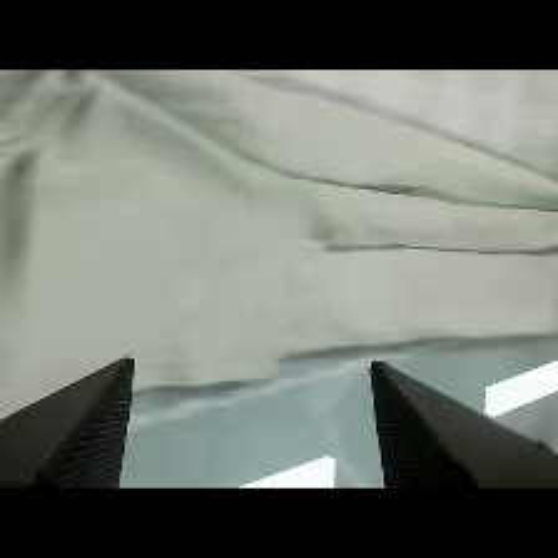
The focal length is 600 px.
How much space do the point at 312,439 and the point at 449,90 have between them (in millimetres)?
294

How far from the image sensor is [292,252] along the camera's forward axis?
1.295ft

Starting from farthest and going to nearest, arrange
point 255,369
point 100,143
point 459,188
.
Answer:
point 459,188 → point 255,369 → point 100,143

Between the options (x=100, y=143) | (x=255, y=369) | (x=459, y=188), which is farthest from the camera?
(x=459, y=188)

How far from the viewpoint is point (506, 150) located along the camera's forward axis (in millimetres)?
538

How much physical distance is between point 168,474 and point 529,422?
438mm

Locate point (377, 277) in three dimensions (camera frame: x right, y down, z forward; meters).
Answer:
(0.088, -0.008, 0.451)

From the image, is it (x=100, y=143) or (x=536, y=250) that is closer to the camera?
(x=100, y=143)

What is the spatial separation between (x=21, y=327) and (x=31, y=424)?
8.78 inches

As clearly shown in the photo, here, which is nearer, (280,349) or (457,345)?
(280,349)

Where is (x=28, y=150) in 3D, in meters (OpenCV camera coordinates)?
(-0.109, -0.065, 0.283)

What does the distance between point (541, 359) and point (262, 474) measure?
38.0 centimetres

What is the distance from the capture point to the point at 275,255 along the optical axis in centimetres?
38.6

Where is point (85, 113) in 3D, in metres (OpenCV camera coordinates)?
(-0.087, -0.088, 0.298)

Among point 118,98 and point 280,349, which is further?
point 280,349

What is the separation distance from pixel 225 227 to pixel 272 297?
0.196 feet

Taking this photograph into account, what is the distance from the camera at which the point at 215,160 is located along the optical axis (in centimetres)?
34.8

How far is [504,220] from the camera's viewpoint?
548 millimetres

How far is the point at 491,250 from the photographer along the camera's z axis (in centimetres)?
54.2

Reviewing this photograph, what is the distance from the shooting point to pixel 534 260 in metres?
0.594

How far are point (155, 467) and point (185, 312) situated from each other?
0.092 metres

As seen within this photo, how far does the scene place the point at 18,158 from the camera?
11.03 inches

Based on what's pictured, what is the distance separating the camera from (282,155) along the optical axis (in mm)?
380
